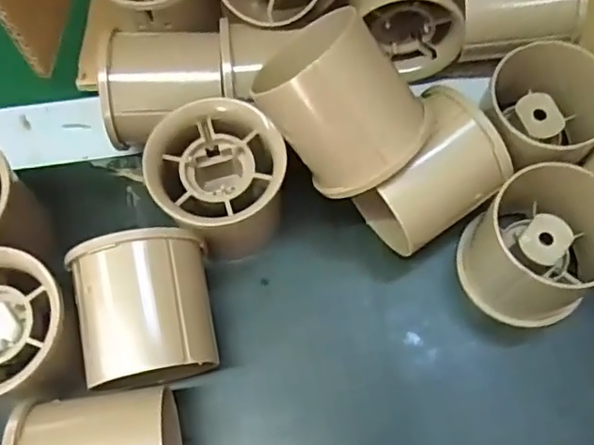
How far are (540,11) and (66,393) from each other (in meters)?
0.26

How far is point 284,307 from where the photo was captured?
27.5cm

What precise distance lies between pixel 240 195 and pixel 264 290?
5.3 cm

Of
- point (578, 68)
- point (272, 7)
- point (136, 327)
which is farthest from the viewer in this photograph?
point (272, 7)

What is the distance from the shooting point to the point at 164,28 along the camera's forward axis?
11.11 inches

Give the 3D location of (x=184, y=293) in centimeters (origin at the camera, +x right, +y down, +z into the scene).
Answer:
(-4.2, 2.7, 22.7)

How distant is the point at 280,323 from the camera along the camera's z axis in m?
0.28

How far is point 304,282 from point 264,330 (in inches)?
1.14

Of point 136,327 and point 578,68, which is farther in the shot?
point 578,68

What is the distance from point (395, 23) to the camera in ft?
0.95

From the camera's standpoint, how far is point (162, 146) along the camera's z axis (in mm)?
244

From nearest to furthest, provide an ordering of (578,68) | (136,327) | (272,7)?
(136,327) < (578,68) < (272,7)

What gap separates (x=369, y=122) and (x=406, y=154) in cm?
1.8

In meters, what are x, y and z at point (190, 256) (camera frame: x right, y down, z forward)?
(-0.042, 0.013, 0.235)

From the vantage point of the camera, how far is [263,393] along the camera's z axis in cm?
27.4

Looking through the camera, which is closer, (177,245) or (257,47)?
(177,245)

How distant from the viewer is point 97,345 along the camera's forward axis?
22.3 centimetres

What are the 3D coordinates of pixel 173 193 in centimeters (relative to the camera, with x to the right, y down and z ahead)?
(-4.9, -1.1, 23.7)

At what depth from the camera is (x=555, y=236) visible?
23.9 centimetres

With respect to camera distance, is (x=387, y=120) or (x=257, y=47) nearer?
(x=387, y=120)

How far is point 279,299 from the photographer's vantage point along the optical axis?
0.27m

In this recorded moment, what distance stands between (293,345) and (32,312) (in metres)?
0.11

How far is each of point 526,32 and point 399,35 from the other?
0.06 meters
